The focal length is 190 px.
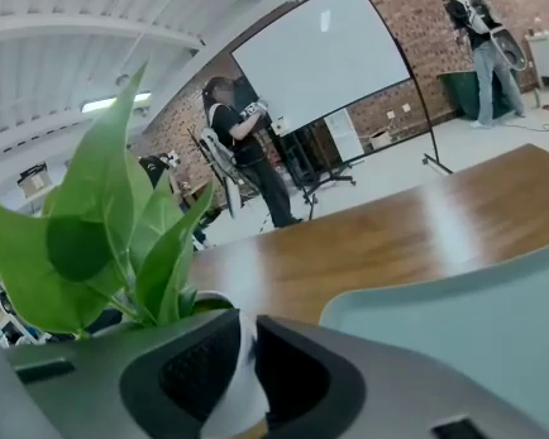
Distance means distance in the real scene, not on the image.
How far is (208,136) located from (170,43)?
2.399m

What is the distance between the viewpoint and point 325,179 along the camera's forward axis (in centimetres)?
250.6

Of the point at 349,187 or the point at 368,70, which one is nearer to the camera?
the point at 368,70

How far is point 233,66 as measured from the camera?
2469mm

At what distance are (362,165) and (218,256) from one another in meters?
2.482

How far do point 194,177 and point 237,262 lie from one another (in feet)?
12.666

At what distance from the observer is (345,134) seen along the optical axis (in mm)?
2331

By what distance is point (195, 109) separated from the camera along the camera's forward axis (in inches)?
117.27

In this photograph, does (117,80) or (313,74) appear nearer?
(313,74)

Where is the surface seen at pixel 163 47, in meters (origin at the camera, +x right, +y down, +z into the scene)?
(-1.624, -2.679, 2.004)

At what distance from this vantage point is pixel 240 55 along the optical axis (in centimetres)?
127.6

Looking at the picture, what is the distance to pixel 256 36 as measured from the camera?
1170 mm

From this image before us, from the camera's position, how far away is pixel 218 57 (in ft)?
7.934

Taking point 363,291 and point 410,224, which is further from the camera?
point 410,224

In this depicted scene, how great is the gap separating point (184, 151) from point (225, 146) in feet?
8.765

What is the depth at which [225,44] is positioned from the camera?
2287 mm

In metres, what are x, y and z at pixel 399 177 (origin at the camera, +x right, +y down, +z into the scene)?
(1.266, -0.406, 1.772)

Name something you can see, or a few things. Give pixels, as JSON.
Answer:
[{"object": "white pot", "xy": [239, 390]}]
